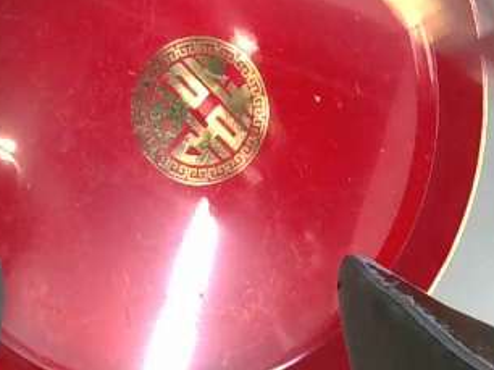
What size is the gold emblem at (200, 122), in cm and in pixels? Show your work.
Real size ~ 7.0 cm
Opposite edges: (200, 37), (200, 185)
Size in pixels = 185 - 37 = 148 px
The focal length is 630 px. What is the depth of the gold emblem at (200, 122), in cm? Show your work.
Depth = focal length * real size / size in pixels = 630 * 7.0 / 148 = 29.8 cm
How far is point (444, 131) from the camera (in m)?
0.34
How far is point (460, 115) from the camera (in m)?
0.34
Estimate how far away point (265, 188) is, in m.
0.32
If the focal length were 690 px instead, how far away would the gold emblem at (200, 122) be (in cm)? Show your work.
Depth = focal length * real size / size in pixels = 690 * 7.0 / 148 = 32.6 cm
